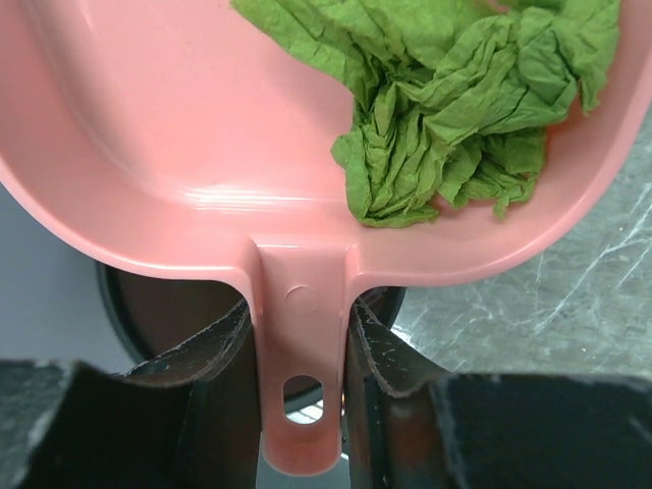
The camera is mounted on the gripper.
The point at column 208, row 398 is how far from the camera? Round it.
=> approximately 7 cm
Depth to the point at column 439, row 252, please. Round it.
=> approximately 10 cm
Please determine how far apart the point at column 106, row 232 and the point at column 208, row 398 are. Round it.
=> approximately 6 cm
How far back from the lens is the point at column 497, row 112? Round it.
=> approximately 9 cm
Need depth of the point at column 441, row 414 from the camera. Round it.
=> approximately 4 cm
